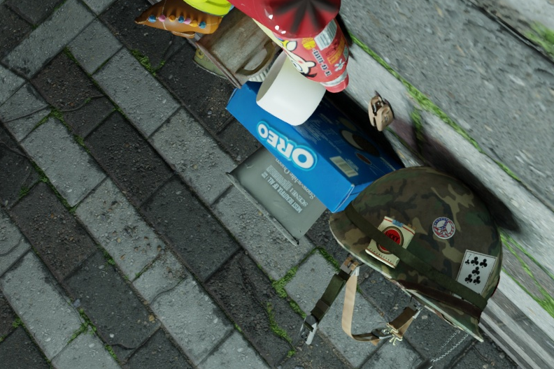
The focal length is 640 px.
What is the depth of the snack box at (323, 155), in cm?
98.1
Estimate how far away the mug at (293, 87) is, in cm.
88.5
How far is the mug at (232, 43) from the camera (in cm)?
89.0
